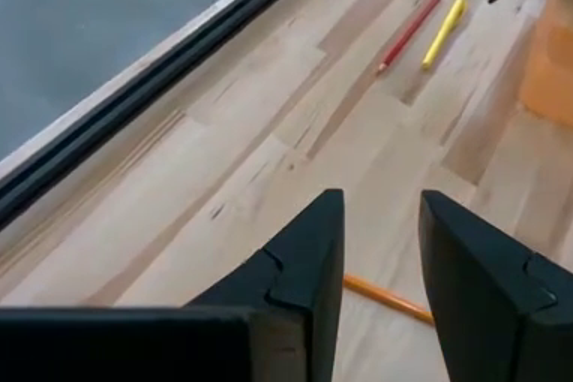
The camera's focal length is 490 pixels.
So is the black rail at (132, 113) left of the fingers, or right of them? Left, I think.
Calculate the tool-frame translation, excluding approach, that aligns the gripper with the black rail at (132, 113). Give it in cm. Go 18.7 centimetres left and 6.8 centimetres down.
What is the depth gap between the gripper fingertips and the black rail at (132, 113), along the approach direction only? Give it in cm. About 28.5 centimetres along the axis.
